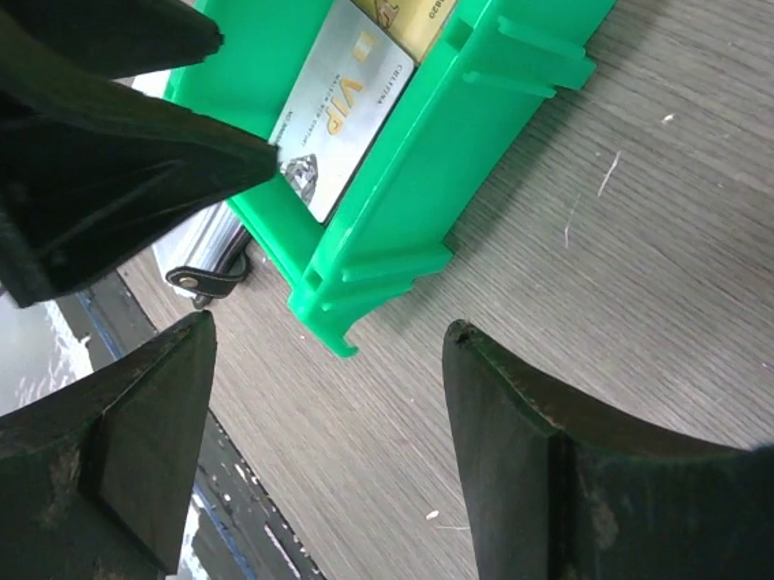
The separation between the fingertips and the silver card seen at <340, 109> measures 133 millimetres.
